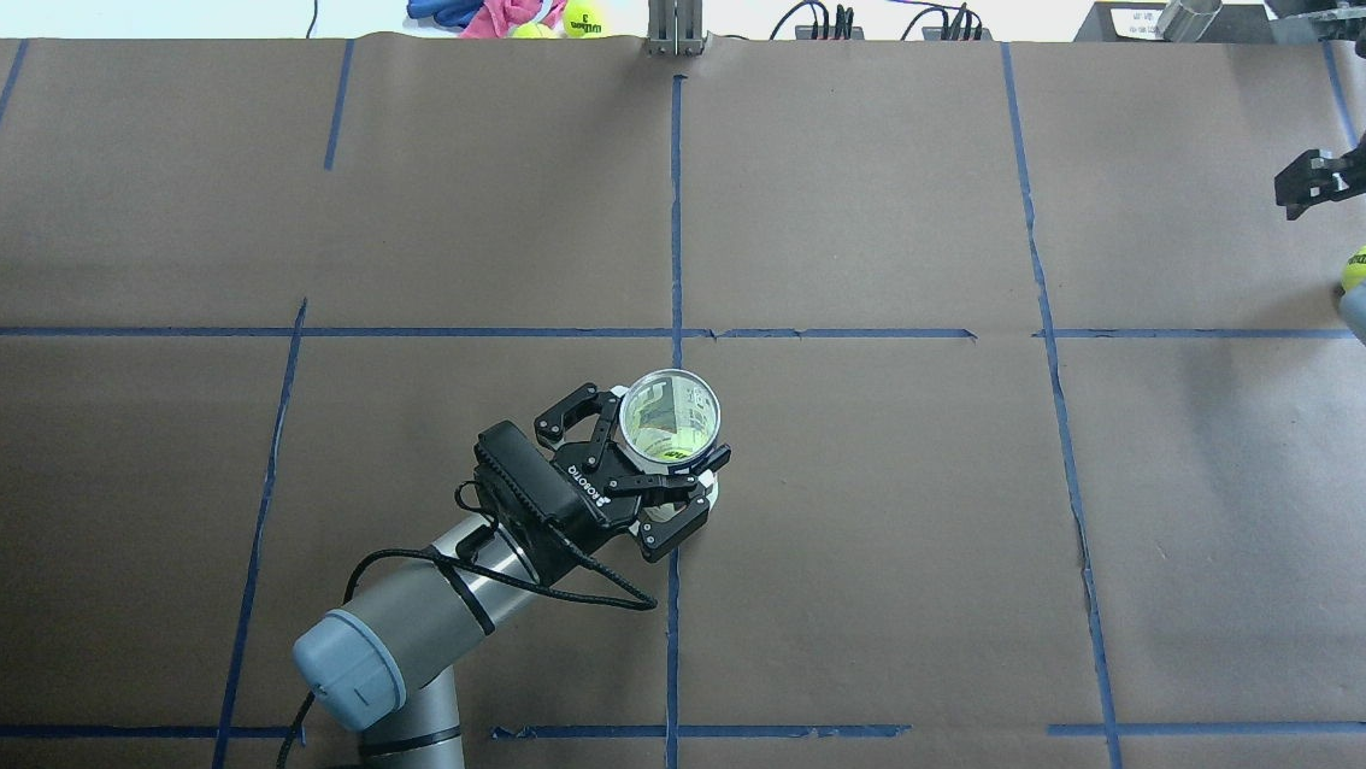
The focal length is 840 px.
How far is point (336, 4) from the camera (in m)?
1.195
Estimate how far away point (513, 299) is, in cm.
90.9
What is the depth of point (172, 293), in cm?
90.8
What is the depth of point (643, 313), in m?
0.902
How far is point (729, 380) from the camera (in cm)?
88.1
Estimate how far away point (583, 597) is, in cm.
79.5
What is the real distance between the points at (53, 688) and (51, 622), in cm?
6.4
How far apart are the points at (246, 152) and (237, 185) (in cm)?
4.4
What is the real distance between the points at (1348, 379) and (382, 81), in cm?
113.0
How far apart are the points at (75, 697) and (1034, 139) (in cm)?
114.1
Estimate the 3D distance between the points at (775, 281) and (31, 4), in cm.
115.1
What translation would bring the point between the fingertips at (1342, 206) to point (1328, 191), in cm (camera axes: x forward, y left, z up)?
-5.4, 5.5, -0.1
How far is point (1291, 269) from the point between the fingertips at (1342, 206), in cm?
14.0
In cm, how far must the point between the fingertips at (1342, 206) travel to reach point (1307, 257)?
15.1
